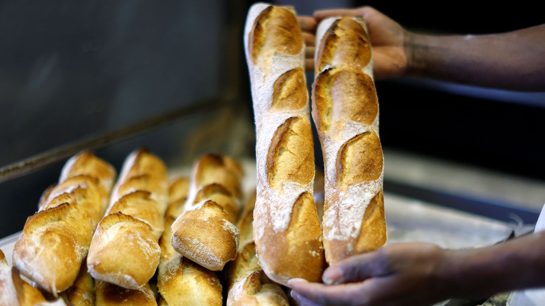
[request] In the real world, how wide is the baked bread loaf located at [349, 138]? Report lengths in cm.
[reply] 7.7 cm
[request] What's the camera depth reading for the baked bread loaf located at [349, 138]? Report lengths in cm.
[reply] 87.6 cm
